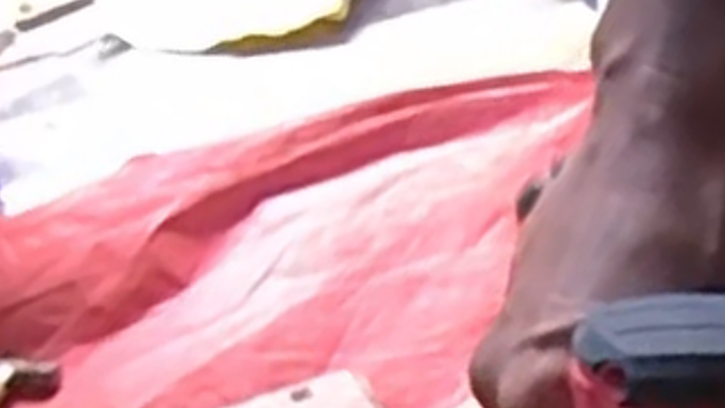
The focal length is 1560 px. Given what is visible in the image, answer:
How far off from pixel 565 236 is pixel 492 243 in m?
1.35

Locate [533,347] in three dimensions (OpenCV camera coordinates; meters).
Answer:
(0.042, 0.035, 0.388)

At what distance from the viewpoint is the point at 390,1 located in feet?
7.84

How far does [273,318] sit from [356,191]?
218 mm

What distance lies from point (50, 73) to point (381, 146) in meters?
0.68

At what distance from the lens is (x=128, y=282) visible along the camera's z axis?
1.73 metres

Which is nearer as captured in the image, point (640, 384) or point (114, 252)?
point (640, 384)

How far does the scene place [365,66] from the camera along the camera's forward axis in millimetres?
2297

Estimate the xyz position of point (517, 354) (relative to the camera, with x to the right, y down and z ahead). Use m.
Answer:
(0.038, 0.037, 0.390)

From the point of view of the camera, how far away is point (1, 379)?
64.80 inches

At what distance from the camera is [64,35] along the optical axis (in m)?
2.41

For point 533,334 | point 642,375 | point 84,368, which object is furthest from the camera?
point 84,368

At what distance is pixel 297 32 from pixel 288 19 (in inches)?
2.14

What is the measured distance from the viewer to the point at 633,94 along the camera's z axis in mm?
401

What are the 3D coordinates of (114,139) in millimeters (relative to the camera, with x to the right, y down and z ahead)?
(-355, -92, 2221)

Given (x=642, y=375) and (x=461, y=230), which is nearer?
(x=642, y=375)

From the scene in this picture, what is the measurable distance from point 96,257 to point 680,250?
4.649ft

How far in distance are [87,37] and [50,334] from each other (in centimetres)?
85.3

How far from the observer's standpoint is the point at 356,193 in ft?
5.94

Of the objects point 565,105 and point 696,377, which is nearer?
point 696,377

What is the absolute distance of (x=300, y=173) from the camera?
1.83 m

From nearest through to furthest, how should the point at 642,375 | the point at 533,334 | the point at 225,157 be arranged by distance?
the point at 642,375, the point at 533,334, the point at 225,157

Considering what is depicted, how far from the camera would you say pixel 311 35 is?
2.43 meters
